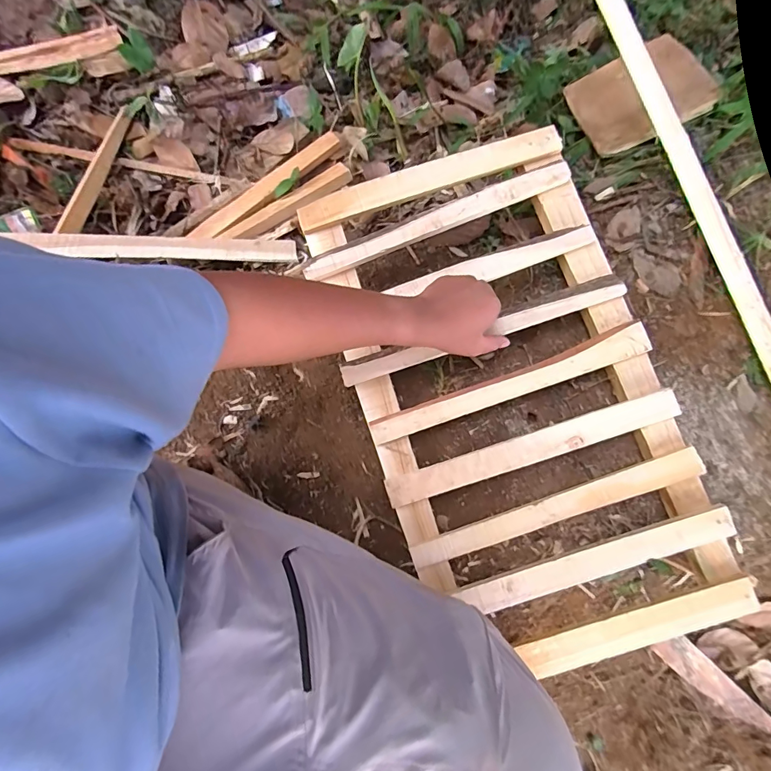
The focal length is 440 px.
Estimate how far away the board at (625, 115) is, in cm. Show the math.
Endpoints: (581, 129), (701, 64)
Physical size ~ 22.5 cm
Size in the image = sqrt((701 - 581)**2 + (129 - 64)**2) = 136 px
Depth = focal length * physical size / size in the image = 440 * 22.5 / 136 = 72.8 cm
